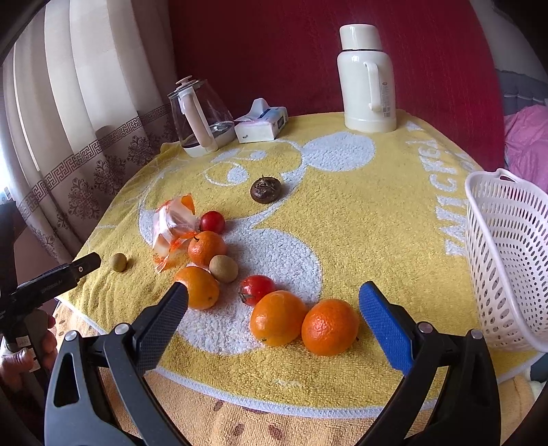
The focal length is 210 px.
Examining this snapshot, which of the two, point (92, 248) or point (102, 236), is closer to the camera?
point (92, 248)

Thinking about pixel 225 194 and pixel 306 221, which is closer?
pixel 306 221

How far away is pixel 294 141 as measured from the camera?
406 millimetres

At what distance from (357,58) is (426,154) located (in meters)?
0.23

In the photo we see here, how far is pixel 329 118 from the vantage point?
1.547 feet

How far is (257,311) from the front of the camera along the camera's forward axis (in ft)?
0.44

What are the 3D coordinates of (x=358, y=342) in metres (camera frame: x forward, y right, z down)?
(0.126, 0.063, 0.085)

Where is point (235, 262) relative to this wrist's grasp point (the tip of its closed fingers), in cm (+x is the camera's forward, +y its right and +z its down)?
(6.8, -3.6, -0.1)

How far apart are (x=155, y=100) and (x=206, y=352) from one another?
1051 mm

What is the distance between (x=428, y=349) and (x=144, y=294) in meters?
0.26

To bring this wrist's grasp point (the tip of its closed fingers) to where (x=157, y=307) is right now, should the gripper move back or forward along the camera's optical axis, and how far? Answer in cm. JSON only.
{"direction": "back", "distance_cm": 4.7}

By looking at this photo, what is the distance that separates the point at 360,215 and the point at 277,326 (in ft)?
0.50

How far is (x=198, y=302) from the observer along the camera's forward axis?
0.534 feet

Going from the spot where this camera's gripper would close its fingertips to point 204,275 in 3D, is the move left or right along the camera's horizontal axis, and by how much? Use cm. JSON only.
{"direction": "left", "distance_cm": 5.9}

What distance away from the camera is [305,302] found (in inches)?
6.44

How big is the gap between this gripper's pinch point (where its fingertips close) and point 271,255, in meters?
0.08

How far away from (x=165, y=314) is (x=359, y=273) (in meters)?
0.15

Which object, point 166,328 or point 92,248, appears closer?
point 166,328

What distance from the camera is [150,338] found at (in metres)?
0.07

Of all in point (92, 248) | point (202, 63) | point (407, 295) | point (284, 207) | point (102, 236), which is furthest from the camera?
point (202, 63)

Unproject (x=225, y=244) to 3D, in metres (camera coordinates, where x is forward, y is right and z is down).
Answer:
(0.237, -0.052, 0.022)

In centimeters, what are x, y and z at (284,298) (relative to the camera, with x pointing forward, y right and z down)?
(13.7, 0.9, 5.0)

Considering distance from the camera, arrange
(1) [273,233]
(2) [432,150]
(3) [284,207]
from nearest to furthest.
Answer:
(1) [273,233] → (3) [284,207] → (2) [432,150]

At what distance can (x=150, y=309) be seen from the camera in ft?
0.26

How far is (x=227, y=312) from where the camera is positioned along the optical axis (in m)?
0.17

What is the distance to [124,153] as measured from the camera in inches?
26.64

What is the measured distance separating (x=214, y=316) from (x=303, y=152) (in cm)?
29.9
